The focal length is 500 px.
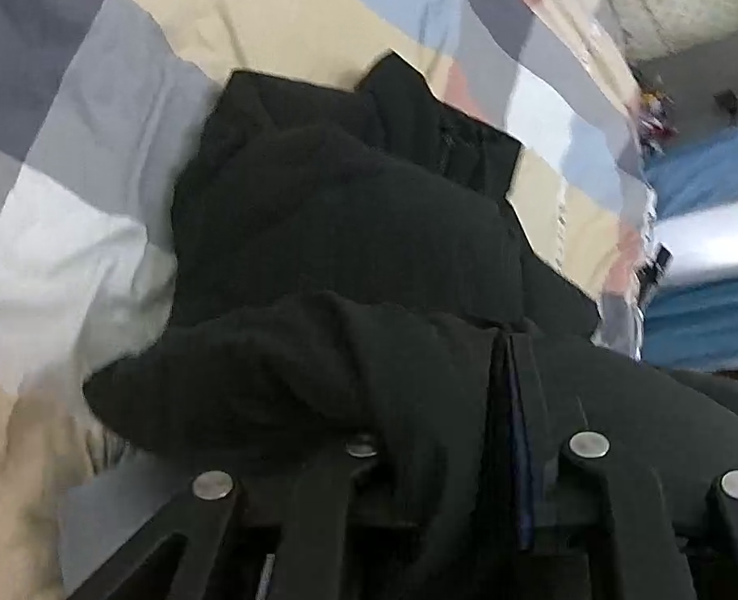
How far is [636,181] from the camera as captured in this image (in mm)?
1106

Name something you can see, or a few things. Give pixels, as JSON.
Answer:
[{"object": "black garment", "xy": [351, 238]}]

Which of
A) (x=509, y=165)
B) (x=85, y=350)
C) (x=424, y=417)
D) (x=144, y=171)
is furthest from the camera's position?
(x=509, y=165)

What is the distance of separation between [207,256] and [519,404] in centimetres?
24.7

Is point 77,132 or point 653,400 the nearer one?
point 653,400

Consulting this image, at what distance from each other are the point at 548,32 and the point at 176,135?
2.642ft

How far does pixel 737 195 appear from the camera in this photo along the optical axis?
4.317 ft

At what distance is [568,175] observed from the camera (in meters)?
0.859

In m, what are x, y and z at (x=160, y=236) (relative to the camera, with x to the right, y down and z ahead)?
(-0.157, -0.041, 0.346)

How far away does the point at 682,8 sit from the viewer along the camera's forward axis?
3.601ft

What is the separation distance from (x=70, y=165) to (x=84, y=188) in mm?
20

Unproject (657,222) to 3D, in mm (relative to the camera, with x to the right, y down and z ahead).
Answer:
(1064, -267, 1609)

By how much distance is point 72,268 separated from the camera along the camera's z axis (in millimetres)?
297

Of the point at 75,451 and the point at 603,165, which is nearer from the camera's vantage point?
the point at 75,451

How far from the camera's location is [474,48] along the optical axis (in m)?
0.679

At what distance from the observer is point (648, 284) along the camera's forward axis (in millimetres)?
1418

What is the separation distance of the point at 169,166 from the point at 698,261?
2.151 meters

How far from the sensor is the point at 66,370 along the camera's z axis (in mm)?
285
